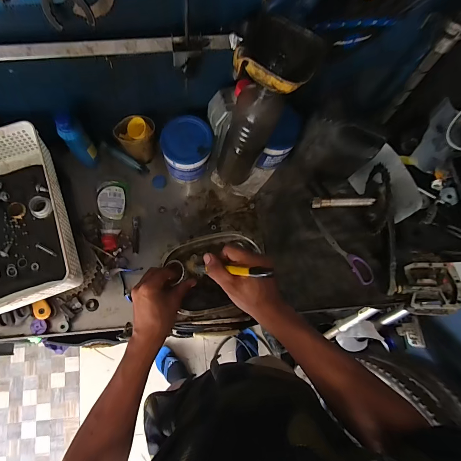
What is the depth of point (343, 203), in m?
0.588
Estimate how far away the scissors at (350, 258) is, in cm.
62.7
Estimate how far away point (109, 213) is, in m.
0.597
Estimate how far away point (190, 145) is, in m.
0.571
